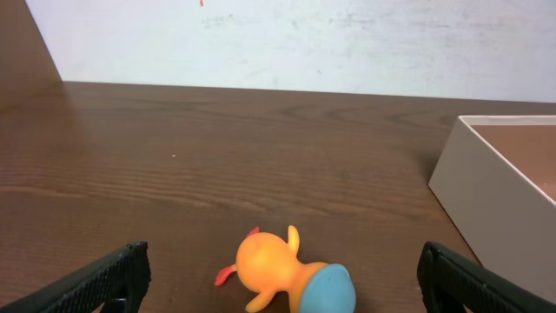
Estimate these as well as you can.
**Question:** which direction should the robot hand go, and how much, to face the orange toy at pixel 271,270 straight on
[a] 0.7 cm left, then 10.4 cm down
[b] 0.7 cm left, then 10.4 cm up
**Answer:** a

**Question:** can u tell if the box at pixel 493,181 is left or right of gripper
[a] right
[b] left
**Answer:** a

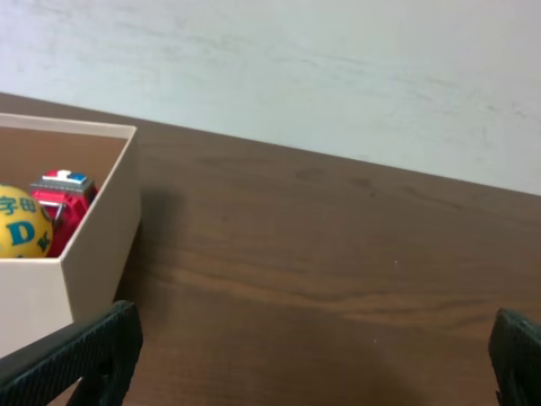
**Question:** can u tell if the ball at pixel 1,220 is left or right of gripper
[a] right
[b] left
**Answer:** b

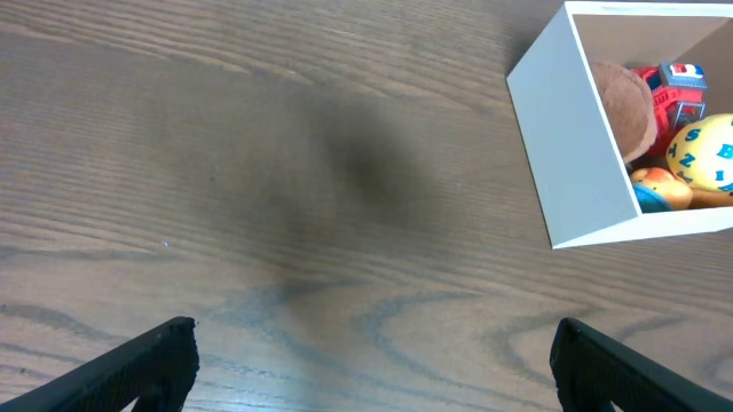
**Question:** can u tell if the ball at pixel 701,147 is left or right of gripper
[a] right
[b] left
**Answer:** a

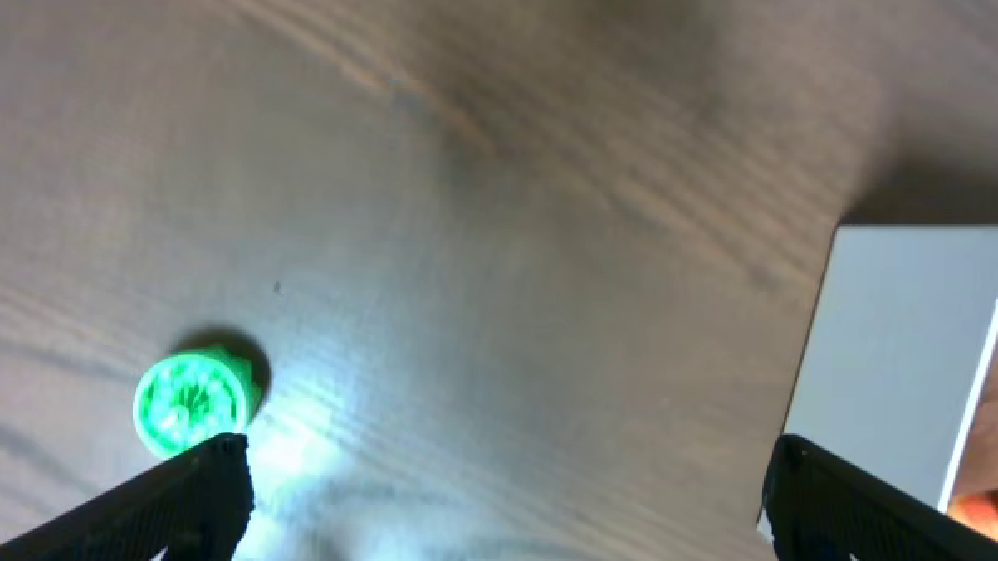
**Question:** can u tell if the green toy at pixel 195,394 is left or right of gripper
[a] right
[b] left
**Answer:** b

